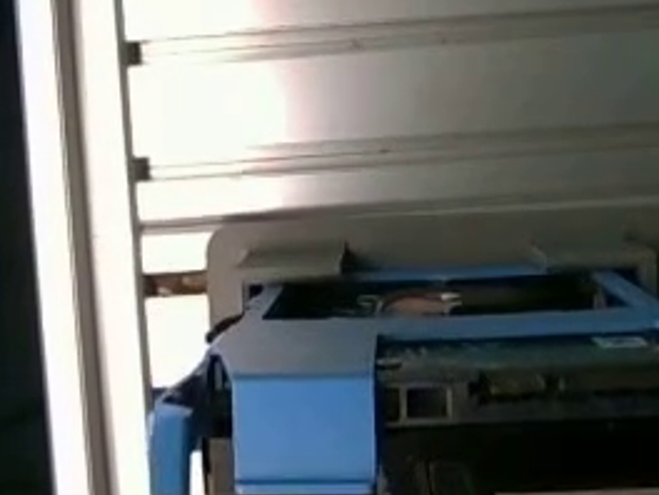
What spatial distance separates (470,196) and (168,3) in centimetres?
12.2

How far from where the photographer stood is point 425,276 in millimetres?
317

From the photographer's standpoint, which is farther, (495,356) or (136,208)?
(136,208)

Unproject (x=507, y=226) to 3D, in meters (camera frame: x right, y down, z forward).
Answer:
(0.060, -0.008, 0.333)

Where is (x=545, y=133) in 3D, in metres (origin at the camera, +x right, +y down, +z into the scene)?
(0.073, -0.039, 0.331)

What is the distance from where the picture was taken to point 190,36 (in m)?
0.335

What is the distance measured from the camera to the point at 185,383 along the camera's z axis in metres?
0.202

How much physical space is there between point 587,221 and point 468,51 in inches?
2.75

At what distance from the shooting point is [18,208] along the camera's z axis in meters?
1.184

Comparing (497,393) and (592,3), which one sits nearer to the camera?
(497,393)

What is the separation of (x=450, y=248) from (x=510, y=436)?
0.152 m

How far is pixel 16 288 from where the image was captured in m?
1.196

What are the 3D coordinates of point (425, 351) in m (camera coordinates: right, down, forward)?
(0.020, 0.021, 0.204)

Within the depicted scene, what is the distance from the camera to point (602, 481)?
0.186 meters

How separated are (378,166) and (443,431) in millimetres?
161

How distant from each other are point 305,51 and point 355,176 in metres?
0.046

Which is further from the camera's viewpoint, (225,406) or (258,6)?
(258,6)

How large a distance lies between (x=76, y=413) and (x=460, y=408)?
202 millimetres

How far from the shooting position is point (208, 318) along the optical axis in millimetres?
346

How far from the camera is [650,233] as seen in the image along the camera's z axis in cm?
32.9

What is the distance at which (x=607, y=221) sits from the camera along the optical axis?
33.0 cm
